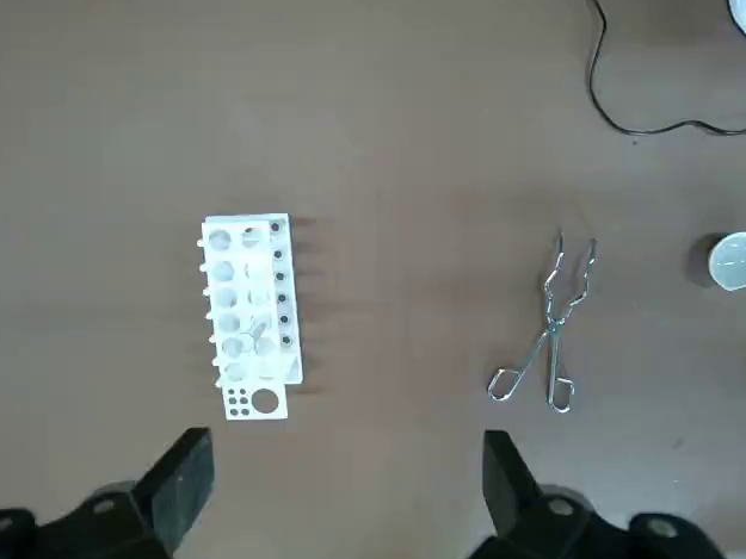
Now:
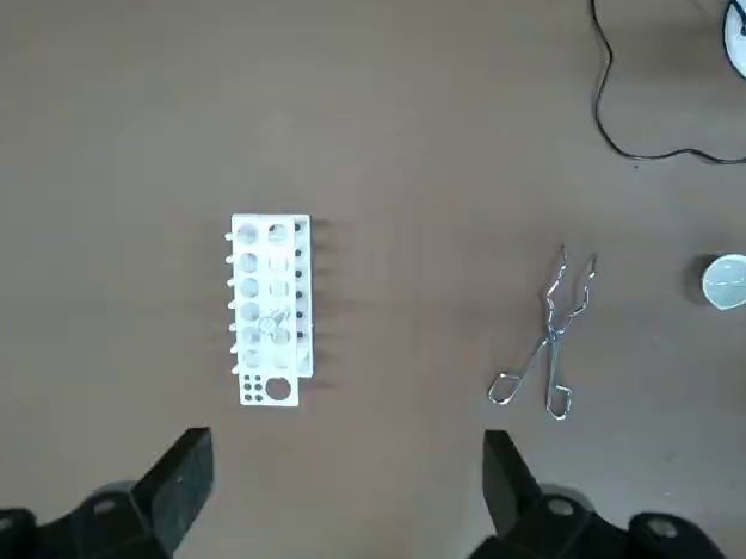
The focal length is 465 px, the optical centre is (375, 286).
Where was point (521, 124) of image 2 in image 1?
[509, 103]
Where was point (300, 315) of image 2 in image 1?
[285, 319]
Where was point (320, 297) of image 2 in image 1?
[304, 299]
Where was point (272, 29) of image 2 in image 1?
[233, 11]
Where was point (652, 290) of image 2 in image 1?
[655, 273]
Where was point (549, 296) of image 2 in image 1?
[547, 285]
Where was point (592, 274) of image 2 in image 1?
[592, 260]
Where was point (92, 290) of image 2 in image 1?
[61, 305]
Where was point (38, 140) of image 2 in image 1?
out of view
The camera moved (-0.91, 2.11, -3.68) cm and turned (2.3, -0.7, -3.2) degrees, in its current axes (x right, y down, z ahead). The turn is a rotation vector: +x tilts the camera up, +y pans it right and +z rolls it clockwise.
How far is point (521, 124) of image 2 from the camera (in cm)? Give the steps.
Match in image 1: (509, 103)
Lens distortion: small
With the camera's turn undone = (509, 103) rotated by (-2.3, 0.7, 3.2) degrees = (523, 131)
Shift in y = 131 - 124 = 7 px, too small to triangulate
Depth by eye: about 56.2 cm
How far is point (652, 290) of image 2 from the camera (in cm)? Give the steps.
Match in image 1: (655, 273)
Lens distortion: small
With the camera's turn undone = (655, 273) rotated by (-2.3, 0.7, 3.2) degrees = (663, 308)
Shift in y = 308 - 290 = 18 px
Pixels from centre = 308 - 286 = 22 px
Depth = (focal length * move down - pixels from centre * move ahead) / shift = (465 * 2.11 - 22 * (-3.68)) / 18 = (981.15 - (-80.96)) / 18 = 1062.11 / 18 = 59.0 cm
